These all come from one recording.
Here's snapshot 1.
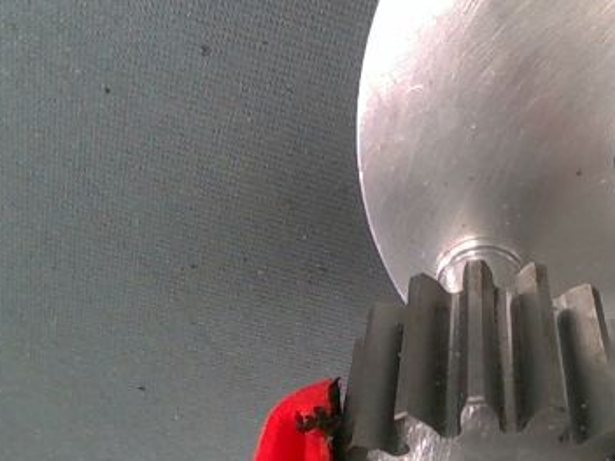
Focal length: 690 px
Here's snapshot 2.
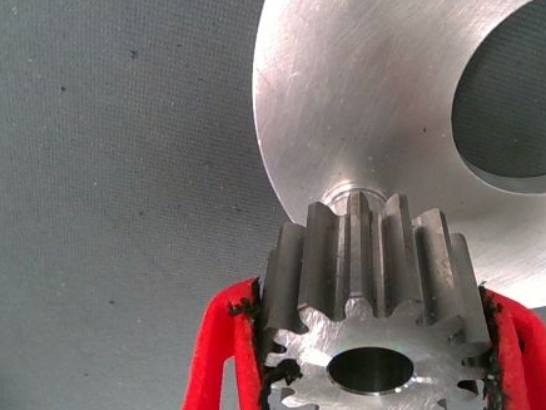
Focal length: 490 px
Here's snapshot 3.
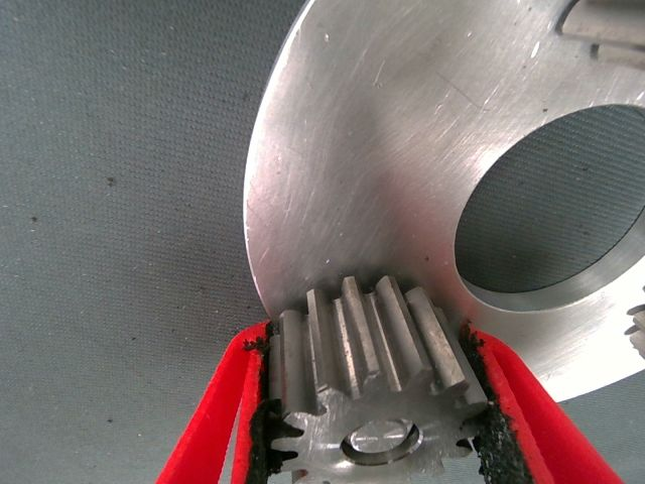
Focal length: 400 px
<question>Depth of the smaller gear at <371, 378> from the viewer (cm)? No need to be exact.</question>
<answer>7</answer>
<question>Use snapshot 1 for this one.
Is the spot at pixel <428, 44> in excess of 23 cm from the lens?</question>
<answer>No.</answer>
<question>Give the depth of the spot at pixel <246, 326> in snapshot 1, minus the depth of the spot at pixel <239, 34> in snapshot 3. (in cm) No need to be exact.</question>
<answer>9</answer>
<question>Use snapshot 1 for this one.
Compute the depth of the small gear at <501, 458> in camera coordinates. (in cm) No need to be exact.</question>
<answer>8</answer>
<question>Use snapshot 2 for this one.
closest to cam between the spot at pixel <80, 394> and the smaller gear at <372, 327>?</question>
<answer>smaller gear at <372, 327></answer>
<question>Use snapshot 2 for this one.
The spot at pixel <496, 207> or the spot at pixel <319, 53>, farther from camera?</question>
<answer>spot at pixel <496, 207></answer>
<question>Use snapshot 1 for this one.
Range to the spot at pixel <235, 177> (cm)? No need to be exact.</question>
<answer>13</answer>
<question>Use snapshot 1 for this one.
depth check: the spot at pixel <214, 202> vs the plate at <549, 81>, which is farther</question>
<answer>spot at pixel <214, 202></answer>
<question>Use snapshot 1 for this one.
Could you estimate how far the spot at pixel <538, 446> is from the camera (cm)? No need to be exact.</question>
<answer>8</answer>
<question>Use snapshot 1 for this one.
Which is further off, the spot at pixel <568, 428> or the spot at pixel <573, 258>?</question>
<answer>spot at pixel <573, 258></answer>
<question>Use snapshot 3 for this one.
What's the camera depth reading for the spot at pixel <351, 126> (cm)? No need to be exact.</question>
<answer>7</answer>
